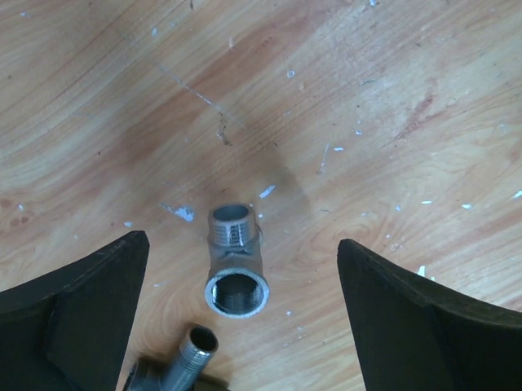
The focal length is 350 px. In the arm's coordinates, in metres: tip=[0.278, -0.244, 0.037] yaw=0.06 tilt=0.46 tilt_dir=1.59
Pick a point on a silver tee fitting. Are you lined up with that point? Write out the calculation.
Silver tee fitting: at (236, 292)
Going straight down, the gripper lands at: (241, 242)
Offset right in the image ≈ -0.002 m
Offset up in the image ≈ -0.020 m
Image right, in the arm's axes = (cos(yaw), sin(yaw)) = (cos(0.06), sin(0.06)) = (0.998, 0.060)
Image up, in the arm's axes = (-sin(yaw), cos(yaw)) = (-0.060, 0.998)
Move = offset right × image right + offset up × image up = -0.002 × (0.998, 0.060) + (-0.020) × (-0.060, 0.998) = (-0.001, -0.020) m
Target = tip + move = (0.278, -0.244) + (-0.001, -0.020) = (0.277, -0.264) m
Length of the move = √((-0.001)² + (-0.020)²) = 0.02002 m
Lined up (within 0.02 m)? 0.02002 ≥ 0.02, so no
